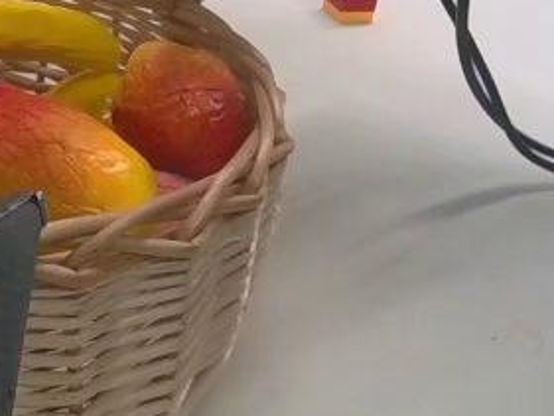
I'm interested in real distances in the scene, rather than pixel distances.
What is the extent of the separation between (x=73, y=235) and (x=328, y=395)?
13.8cm

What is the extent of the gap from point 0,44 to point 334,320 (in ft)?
0.555

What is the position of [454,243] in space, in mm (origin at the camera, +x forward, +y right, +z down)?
(382, 84, 17)

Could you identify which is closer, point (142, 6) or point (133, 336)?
point (133, 336)

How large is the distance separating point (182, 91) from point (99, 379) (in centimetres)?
11.3

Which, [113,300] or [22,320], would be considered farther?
[113,300]

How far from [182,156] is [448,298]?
13.8 centimetres

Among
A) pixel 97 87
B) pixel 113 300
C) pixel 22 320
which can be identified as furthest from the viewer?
pixel 97 87

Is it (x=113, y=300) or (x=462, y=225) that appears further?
(x=462, y=225)

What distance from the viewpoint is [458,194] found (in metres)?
0.415

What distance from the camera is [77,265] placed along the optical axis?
7.63 inches

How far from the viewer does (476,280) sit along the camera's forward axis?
0.361 meters

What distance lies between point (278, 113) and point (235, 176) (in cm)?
5.5

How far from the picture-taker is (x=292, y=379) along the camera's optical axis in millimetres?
294

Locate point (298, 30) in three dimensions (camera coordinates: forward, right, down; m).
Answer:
(0.578, 0.016, -0.133)

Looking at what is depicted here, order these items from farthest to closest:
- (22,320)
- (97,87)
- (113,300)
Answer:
(97,87) → (113,300) → (22,320)

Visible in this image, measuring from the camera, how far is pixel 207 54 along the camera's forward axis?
1.002 ft

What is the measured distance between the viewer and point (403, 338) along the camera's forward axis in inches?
12.71

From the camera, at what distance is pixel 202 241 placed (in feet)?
0.709

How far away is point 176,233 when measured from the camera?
209 mm

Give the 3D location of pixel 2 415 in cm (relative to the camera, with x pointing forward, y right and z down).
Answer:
(8.2, -2.9, 2.2)

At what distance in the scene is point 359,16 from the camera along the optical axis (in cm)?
61.5

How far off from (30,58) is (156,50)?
0.159 ft
